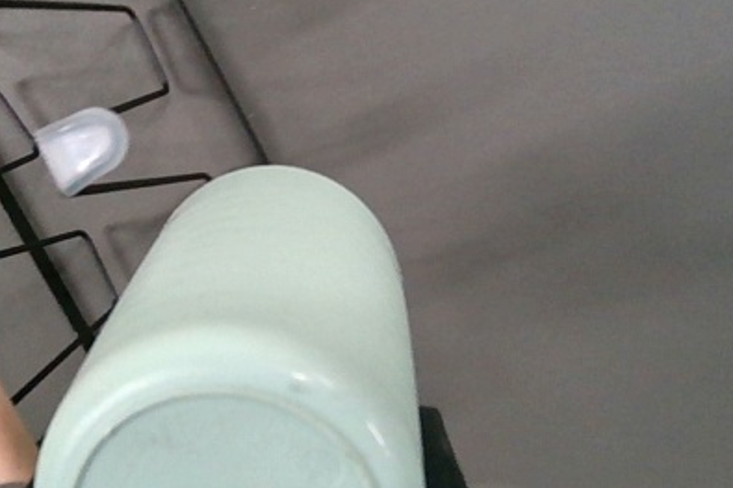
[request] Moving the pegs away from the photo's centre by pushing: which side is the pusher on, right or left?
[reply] Right.
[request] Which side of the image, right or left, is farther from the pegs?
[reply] Right.
